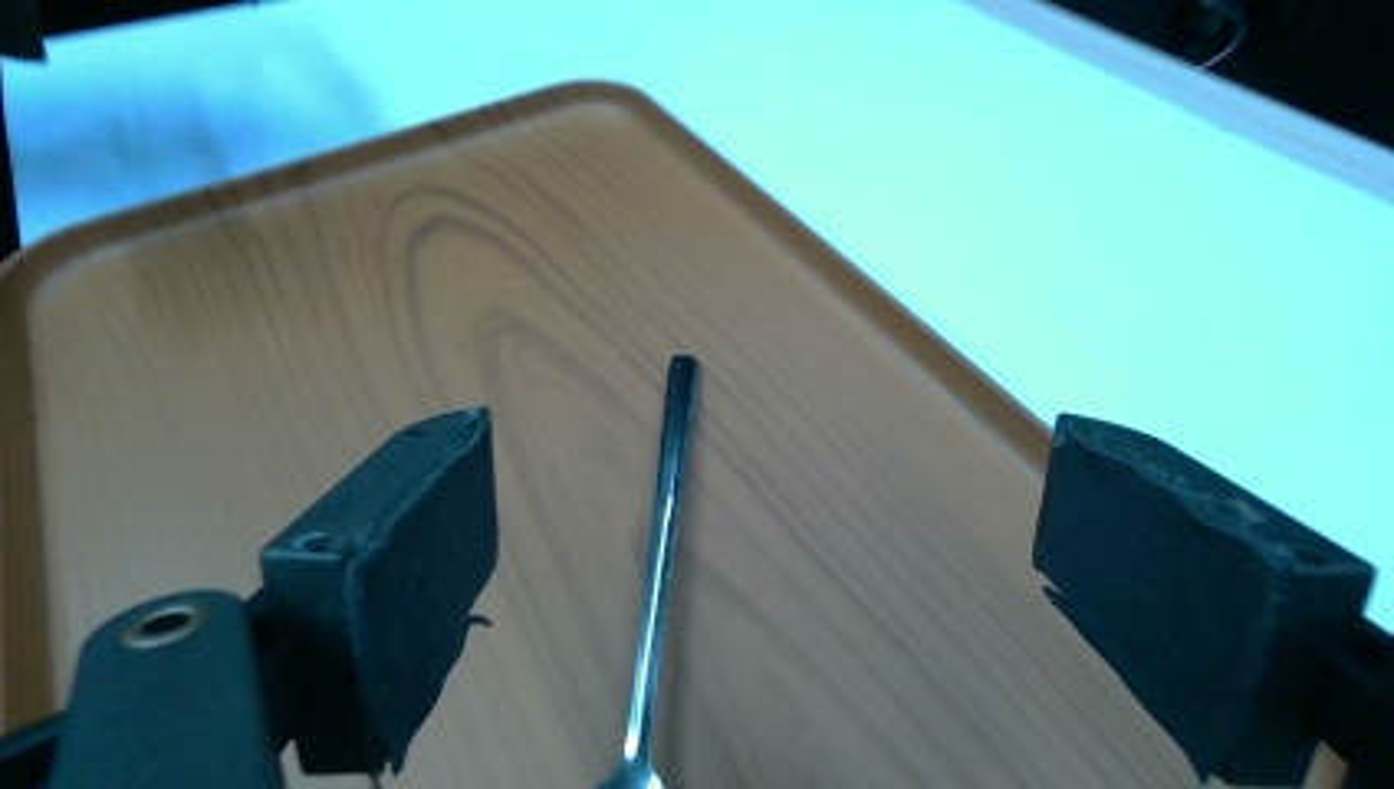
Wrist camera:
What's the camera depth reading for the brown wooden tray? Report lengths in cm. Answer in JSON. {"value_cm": 19.0}
